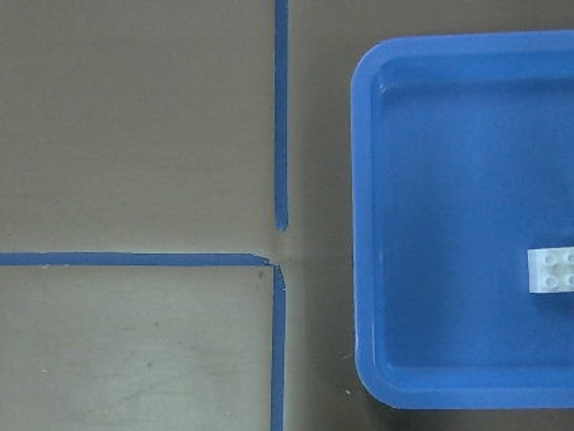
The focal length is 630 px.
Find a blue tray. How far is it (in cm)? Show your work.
Pixel: (498, 141)
Opposite edges: (521, 33), (521, 407)
Size in pixels = 407 - 33 = 374 px
Real size ≈ 26.6 cm
Depth = focal length · real size / size in pixels = 630 · 26.6 / 374 = 44.8 cm
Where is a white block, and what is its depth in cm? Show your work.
Pixel: (553, 267)
Opposite edges: (554, 249), (556, 292)
Size in pixels = √((556 - 554)² + (292 - 249)²) = 43 px
Real size ≈ 3.2 cm
Depth = focal length · real size / size in pixels = 630 · 3.2 / 43 = 46.9 cm
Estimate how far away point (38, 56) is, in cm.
49.8
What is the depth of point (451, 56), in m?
0.448
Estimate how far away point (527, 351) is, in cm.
47.9
